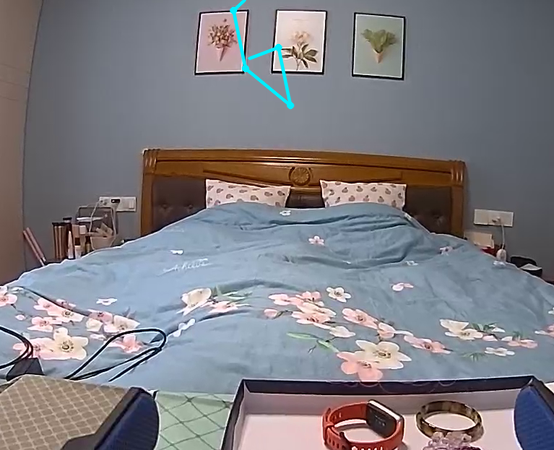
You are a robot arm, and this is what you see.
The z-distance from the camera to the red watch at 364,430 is 0.4 m.
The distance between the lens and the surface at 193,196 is 2.4 m.
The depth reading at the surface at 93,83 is 2.6 m.
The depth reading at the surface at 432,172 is 2.3 m.
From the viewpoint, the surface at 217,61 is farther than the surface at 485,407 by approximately 2.1 m.
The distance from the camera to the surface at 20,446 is 0.3 m.
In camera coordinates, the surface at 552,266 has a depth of 2.4 m.
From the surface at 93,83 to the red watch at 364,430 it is 2.8 m.
